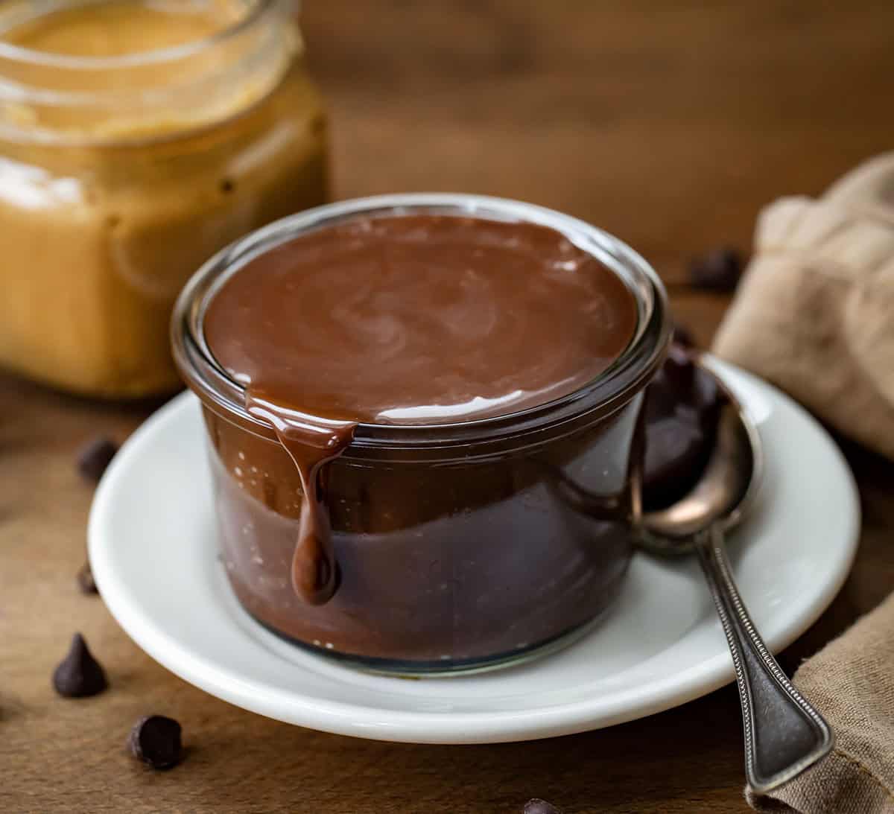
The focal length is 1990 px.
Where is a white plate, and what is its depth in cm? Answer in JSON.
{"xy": [481, 706], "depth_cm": 33.5}
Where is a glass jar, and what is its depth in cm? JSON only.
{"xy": [436, 488], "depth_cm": 32.4}
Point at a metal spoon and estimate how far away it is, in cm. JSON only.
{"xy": [756, 669], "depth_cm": 32.3}
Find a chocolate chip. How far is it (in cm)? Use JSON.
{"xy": [79, 672], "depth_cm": 35.4}
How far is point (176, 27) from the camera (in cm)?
46.4
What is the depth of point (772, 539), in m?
0.368
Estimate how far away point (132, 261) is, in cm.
42.8
